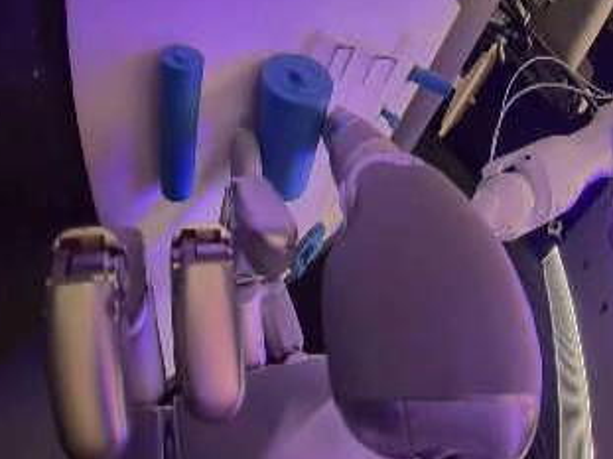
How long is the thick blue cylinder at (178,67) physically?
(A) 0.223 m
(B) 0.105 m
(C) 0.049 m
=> C
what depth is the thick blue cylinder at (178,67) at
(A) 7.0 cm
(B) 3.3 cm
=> A
